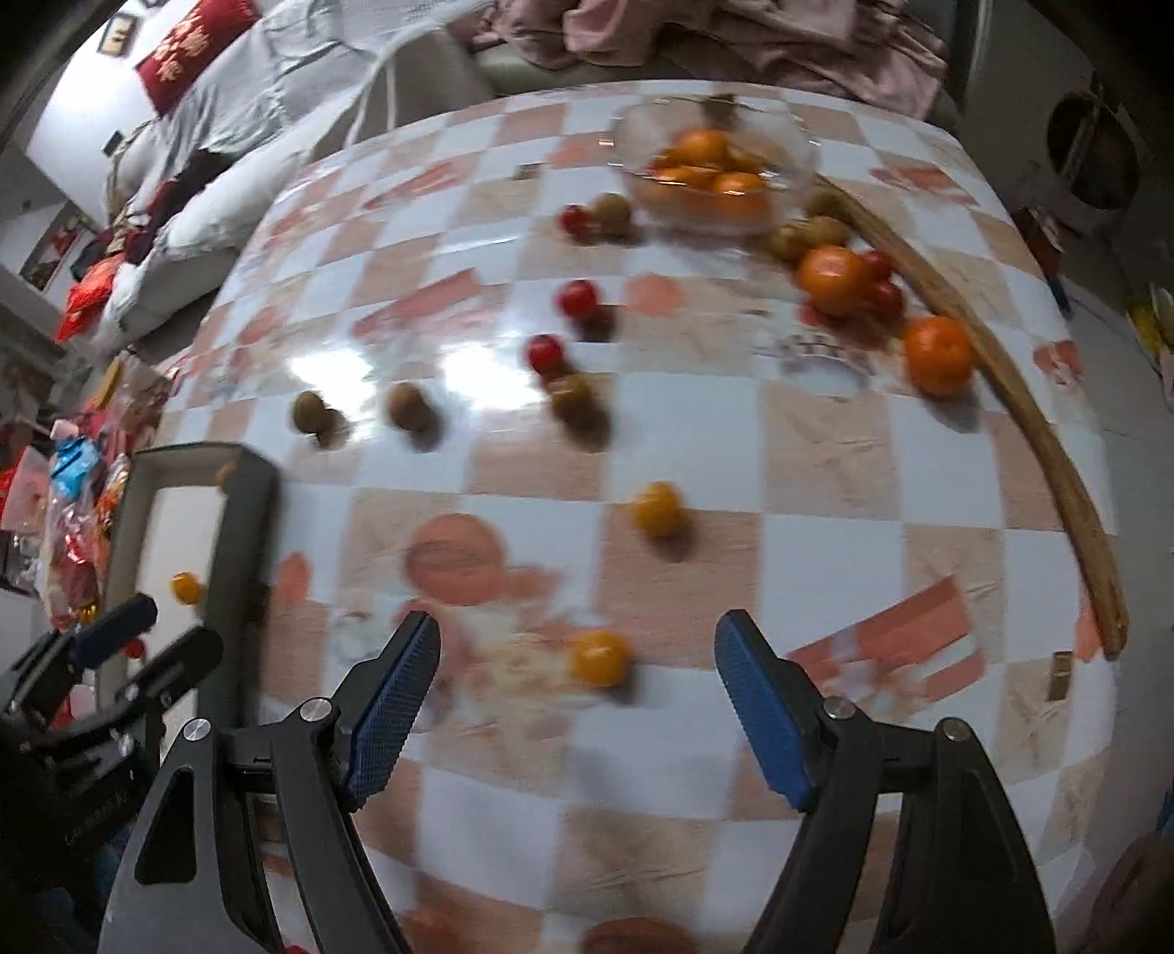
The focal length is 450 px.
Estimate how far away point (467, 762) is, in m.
0.169
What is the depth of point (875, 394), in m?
0.177
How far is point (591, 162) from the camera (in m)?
0.267
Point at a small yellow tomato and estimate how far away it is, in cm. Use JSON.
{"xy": [600, 657], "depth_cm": 15.5}
